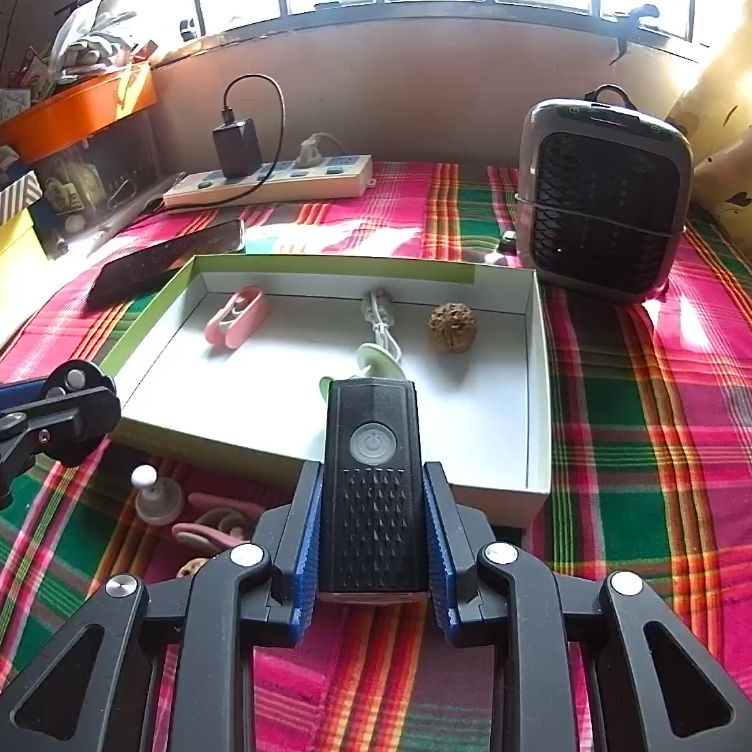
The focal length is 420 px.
Out of the orange tray and the small black heater, which is closer in?
Answer:
small black heater
Tell me how far into the scene the power button sits, measured from the camera. Report lengths in cm. A rough figure will do. Leave out the unit.
Answer:
11
I'd like to know the distance between the small black heater at [602, 198] and the orange tray at [77, 106]. Report lengths in cm. A rough figure will do. Leave out the unit.
Answer:
59
